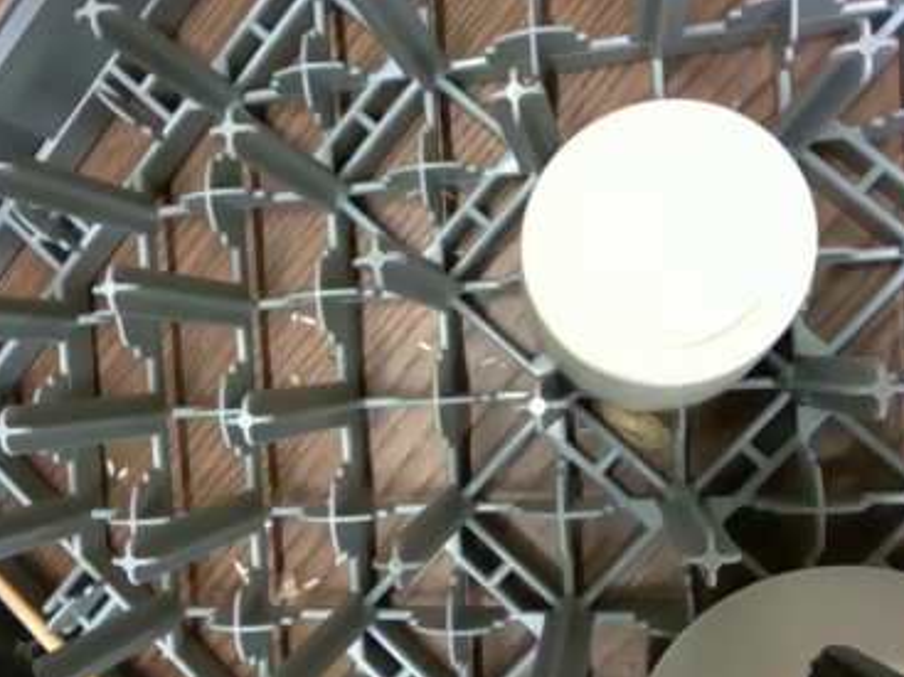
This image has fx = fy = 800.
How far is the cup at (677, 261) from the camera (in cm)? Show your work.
True size ≈ 5.7 cm
Edges: (562, 147), (766, 350)
Apparent size = sqrt((766 - 562)^2 + (350 - 147)^2) = 288 px
Distance from the camera = focal length * true size / apparent size = 800 * 5.7 / 288 = 15.8 cm
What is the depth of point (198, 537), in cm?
23.7
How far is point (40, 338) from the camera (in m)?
0.291
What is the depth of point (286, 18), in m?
0.280
